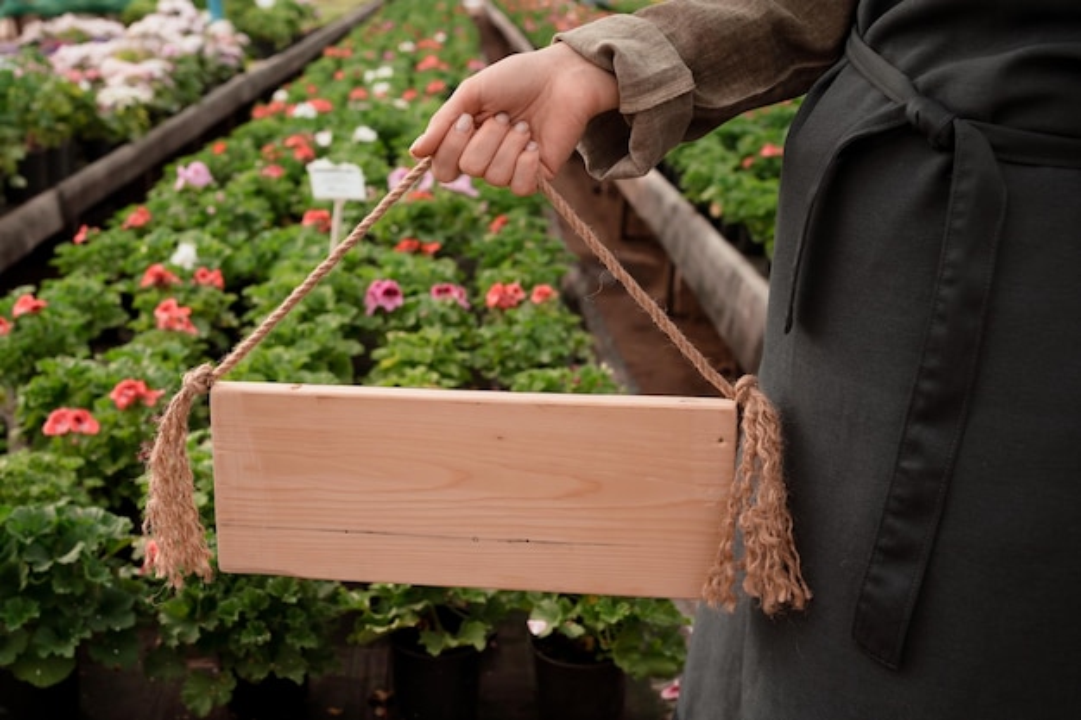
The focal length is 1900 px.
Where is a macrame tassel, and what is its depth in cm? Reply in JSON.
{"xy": [758, 517], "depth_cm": 124.2}
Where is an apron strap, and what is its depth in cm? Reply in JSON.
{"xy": [935, 365], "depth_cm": 116.1}
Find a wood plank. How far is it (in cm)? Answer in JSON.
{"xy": [470, 486], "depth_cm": 128.9}
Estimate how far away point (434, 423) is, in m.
1.277
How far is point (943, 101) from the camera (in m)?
1.175
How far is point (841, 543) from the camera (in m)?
1.235
